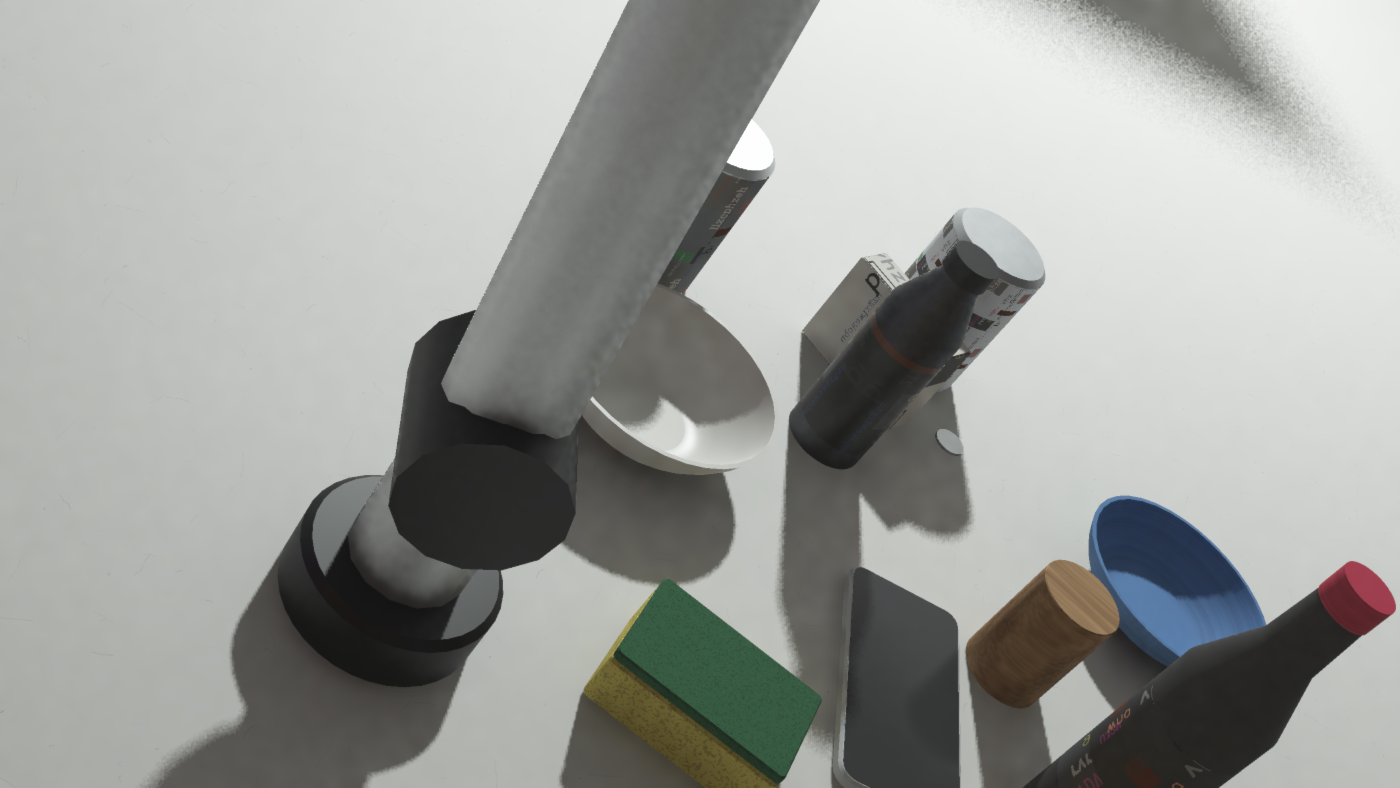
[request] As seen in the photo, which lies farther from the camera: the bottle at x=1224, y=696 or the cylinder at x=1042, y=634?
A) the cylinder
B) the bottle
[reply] A
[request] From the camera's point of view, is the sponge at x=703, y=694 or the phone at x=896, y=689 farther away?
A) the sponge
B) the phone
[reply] B
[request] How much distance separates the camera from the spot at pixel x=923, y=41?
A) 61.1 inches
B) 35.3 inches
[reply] A
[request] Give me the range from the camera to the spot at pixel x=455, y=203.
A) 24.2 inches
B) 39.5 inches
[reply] B
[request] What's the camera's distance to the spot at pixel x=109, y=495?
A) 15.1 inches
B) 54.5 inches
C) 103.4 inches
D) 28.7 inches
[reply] D
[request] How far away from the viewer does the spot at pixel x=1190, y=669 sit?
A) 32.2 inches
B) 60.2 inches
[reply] A
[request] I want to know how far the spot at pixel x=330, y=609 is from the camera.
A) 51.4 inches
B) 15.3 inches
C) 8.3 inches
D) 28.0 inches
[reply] D
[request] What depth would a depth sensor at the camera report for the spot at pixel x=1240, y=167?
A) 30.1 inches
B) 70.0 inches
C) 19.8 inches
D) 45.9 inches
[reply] B
